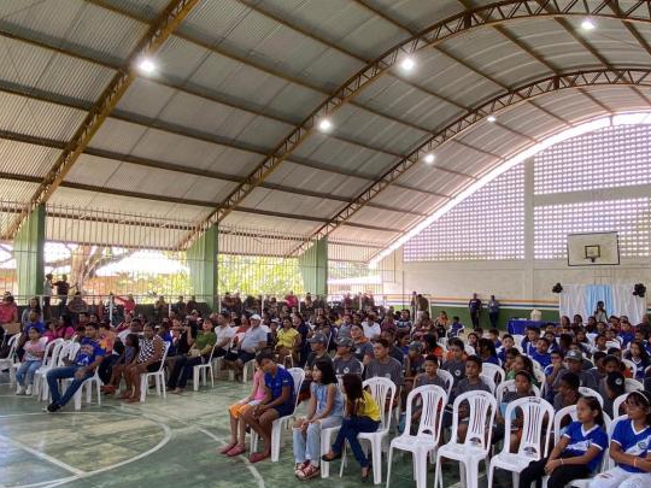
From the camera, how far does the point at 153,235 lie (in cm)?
1920

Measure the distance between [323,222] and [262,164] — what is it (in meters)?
5.24

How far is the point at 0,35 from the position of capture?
12.0 m

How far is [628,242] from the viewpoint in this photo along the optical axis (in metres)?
20.1

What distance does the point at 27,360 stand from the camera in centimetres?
943

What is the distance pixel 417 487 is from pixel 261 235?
17720 mm

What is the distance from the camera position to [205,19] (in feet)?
43.0

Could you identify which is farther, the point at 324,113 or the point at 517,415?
the point at 324,113

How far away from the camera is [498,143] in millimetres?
22369

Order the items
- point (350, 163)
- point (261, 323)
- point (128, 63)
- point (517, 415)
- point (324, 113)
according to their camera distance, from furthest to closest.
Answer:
point (350, 163)
point (324, 113)
point (128, 63)
point (261, 323)
point (517, 415)

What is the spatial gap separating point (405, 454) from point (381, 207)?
18.3m

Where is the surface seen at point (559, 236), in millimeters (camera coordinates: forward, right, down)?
(21773, 9308, -284)

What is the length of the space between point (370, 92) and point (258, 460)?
13465 millimetres

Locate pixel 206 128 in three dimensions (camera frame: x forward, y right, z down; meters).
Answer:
(16.45, -3.42, -3.34)

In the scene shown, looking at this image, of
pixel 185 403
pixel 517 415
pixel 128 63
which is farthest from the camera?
pixel 128 63

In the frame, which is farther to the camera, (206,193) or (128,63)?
(206,193)

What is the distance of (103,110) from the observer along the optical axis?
14243 millimetres

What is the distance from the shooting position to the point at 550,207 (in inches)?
870

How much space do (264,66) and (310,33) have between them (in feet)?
5.11

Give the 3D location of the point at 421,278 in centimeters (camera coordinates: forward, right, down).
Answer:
(2588, 450, 164)

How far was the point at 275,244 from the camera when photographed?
22.9 m

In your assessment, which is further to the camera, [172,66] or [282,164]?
[282,164]

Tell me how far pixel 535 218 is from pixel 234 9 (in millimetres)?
14932
